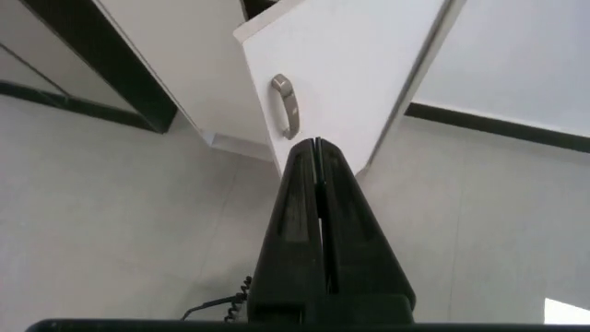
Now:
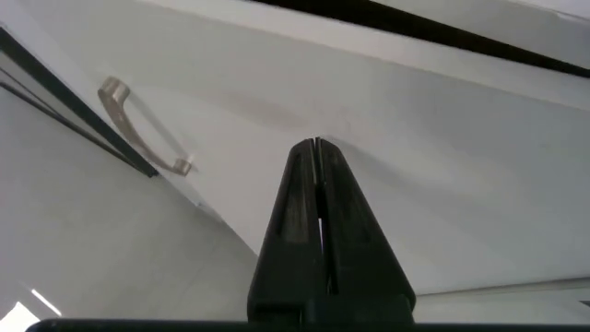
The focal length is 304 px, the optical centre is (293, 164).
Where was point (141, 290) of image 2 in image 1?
[179, 227]
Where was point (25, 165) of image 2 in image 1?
[39, 155]
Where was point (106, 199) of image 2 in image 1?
[126, 164]
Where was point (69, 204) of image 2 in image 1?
[93, 176]
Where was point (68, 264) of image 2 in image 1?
[109, 224]
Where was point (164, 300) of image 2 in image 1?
[201, 229]
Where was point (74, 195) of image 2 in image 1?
[95, 168]
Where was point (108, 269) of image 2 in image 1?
[145, 219]
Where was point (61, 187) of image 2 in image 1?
[80, 165]
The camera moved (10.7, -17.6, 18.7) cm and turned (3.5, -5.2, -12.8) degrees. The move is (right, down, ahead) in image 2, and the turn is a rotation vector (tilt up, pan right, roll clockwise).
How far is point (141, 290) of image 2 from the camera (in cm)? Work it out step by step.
In image 1: (179, 227)
Lens distortion: small
Corrected for the turn = (179, 227) rotated by (-3.5, 5.2, 12.8) degrees = (195, 221)
Disparity in y = 221 − 290 = -69 px
Pixels from centre = 221 − 164 = 57 px
Depth = (focal length × move down − pixels from centre × move ahead) / disparity = (304 × (-17.6) − 57 × 18.7) / (-69) = (-5350.4 − 1065.9) / (-69) = -6416.3 / (-69) = 93.0 cm
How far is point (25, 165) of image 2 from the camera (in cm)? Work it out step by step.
In image 1: (39, 155)
Lens distortion: small
Corrected for the turn = (39, 155) rotated by (-3.5, 5.2, 12.8) degrees = (89, 124)
Disparity in x = 89 − 25 = 64 px
Pixels from centre = 89 − 293 = -204 px
Depth = (focal length × move right − pixels from centre × move ahead) / disparity = (304 × 10.7 − (-204) × 18.7) / 64 = (3252.8 − (-3814.8)) / 64 = 7067.6 / 64 = 110.4 cm
